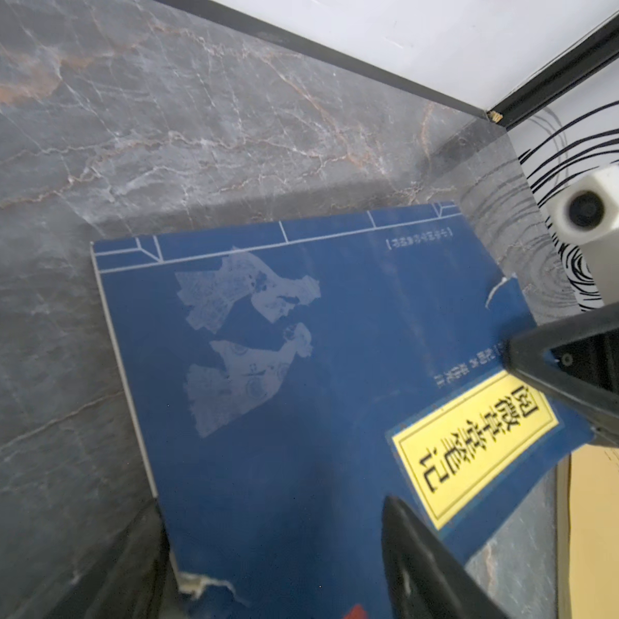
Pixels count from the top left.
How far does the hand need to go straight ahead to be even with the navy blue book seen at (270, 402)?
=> 0.026 metres
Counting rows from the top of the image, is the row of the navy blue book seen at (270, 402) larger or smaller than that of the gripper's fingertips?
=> smaller
